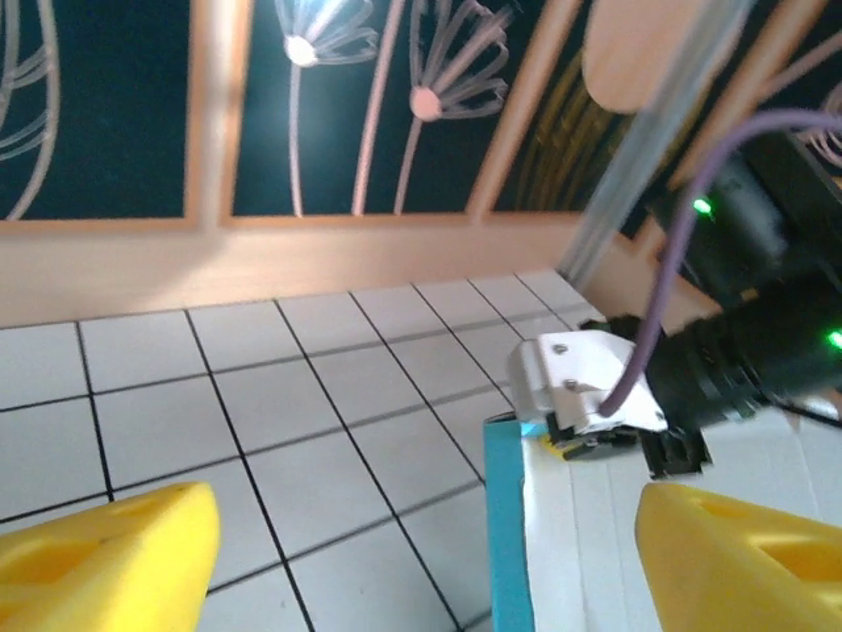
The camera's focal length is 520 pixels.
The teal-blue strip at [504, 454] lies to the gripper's right.
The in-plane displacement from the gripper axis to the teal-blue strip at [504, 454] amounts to 5 cm right and 13 cm down.
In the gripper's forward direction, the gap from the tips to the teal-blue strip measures 17 cm.
